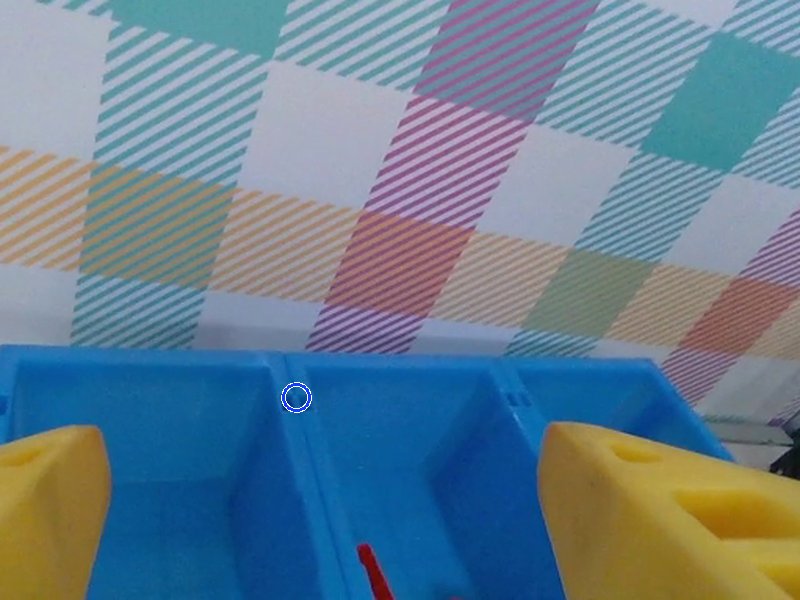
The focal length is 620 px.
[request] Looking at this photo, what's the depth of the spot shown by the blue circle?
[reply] 340 millimeters
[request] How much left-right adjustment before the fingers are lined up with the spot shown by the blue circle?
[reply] 11 millimeters left
